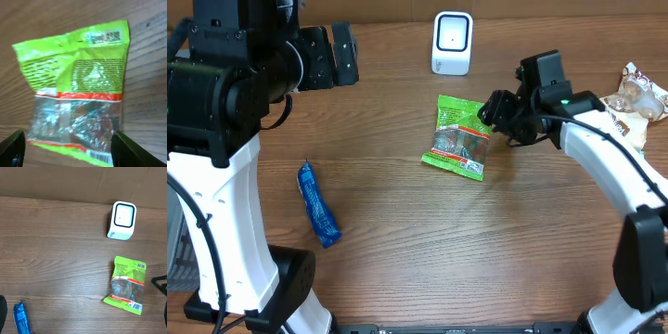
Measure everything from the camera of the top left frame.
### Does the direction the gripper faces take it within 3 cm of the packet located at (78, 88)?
Yes

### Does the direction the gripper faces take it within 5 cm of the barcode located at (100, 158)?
No

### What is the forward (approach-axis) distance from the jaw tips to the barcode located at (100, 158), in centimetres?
6.1 cm

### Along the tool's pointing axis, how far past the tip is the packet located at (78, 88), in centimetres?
9.1 cm

